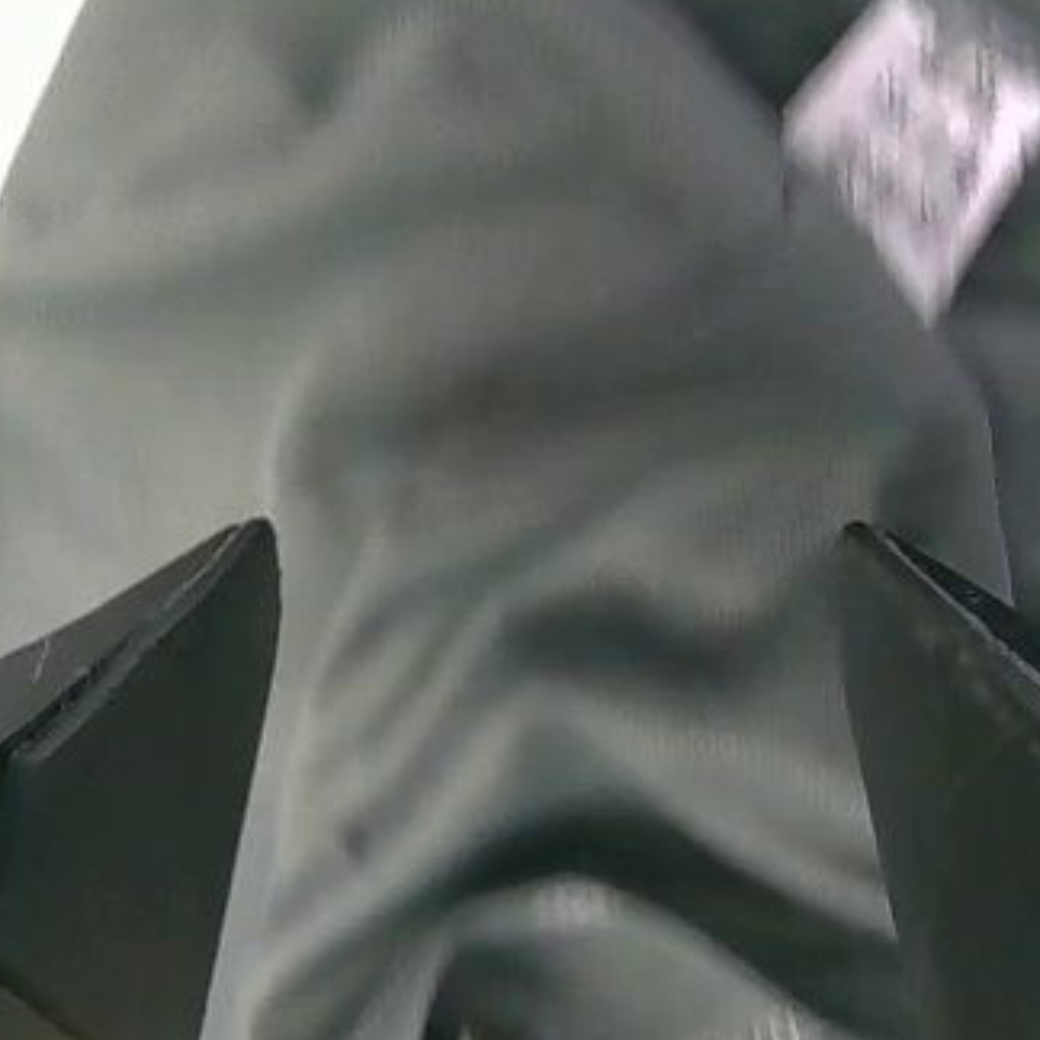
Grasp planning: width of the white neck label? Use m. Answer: 0.024m
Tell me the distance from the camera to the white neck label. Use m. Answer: 0.131m
